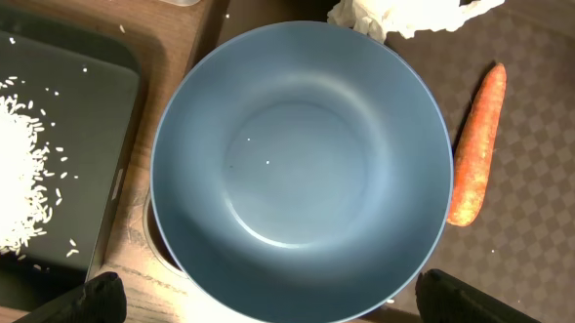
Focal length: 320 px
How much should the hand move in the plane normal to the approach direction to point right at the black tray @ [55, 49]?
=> Left 15.7 centimetres; up 5.5 centimetres
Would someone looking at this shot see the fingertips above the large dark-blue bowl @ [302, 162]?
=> No
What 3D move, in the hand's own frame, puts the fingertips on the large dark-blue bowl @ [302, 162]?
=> Right 2.7 centimetres; down 2.9 centimetres; forward 16.1 centimetres
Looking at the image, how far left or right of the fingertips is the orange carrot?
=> Right 16.1 centimetres
